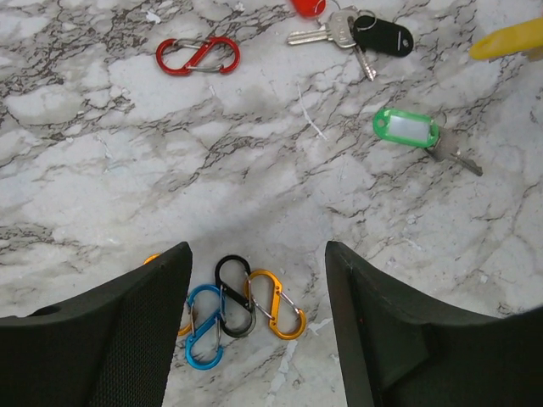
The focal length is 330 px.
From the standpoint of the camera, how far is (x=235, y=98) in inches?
8.42

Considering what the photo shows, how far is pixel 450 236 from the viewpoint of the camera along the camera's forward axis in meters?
0.240

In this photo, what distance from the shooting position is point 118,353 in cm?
7.7

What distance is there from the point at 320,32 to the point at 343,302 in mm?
187

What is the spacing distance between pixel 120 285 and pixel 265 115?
0.505 ft

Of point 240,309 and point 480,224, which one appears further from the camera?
point 480,224

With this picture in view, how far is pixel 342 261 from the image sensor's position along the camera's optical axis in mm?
116

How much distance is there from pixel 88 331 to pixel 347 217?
18.3 centimetres

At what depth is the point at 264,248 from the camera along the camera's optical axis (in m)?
0.215

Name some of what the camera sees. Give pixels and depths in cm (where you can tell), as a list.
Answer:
- keyring [242, 309]
- green key [407, 127]: 23.3 cm

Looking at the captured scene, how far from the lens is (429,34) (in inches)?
9.51

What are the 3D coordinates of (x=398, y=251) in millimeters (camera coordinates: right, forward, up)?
(86, 232, -30)

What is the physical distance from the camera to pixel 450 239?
0.240 metres

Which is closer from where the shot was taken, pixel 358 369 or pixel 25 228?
pixel 358 369

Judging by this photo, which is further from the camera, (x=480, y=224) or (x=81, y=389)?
(x=480, y=224)

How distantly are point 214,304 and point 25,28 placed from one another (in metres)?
0.198

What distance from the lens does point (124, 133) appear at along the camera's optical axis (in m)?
0.201

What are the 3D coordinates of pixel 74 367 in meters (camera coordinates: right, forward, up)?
(-0.037, 0.060, -0.029)
